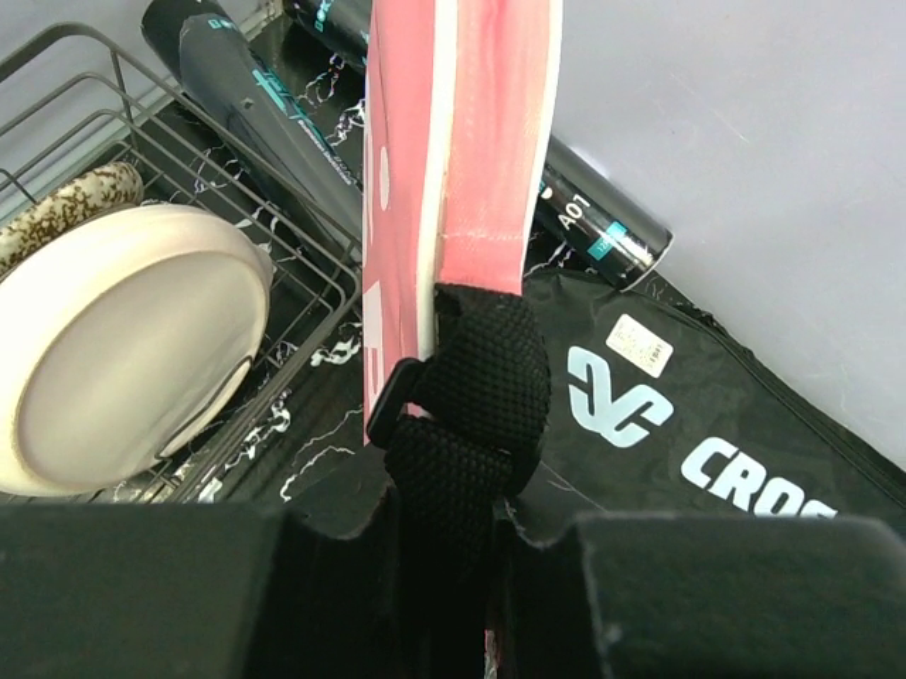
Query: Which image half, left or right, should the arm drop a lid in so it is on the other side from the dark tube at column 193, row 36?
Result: right
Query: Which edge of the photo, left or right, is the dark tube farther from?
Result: right
